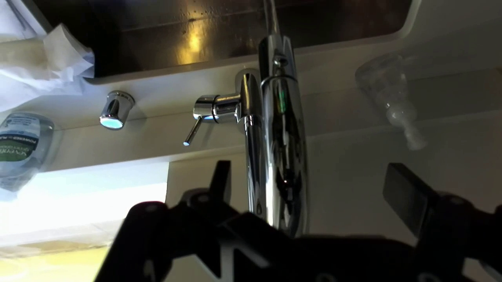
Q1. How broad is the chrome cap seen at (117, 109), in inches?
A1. About 1.7 inches.

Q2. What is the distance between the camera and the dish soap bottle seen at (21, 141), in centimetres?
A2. About 51.0 centimetres.

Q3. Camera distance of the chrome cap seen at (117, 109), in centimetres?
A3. About 51.1 centimetres.

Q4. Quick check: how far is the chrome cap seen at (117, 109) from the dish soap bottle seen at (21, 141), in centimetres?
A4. About 17.8 centimetres.

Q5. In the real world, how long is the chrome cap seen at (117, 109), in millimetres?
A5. About 73 millimetres.

